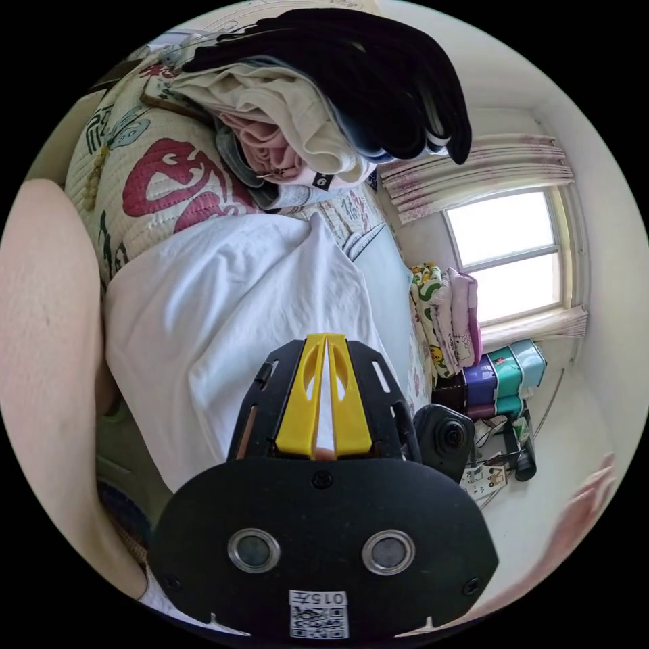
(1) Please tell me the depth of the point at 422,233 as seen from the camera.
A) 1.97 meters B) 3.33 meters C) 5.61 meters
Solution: A)
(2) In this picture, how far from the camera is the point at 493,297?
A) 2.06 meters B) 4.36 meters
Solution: A)
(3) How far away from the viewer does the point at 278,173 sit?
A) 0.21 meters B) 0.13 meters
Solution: A)
